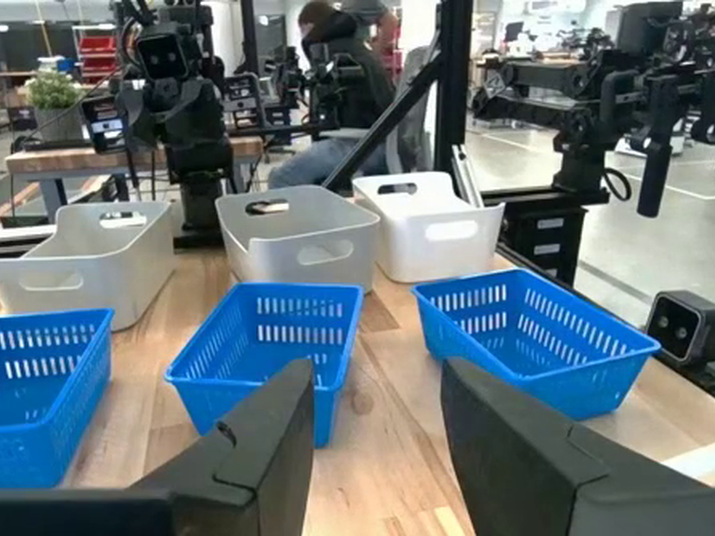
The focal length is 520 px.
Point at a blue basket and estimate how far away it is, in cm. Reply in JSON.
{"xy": [505, 321], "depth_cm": 47.1}
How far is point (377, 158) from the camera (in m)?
0.812
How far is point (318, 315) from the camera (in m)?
0.447
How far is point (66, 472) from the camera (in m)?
0.328
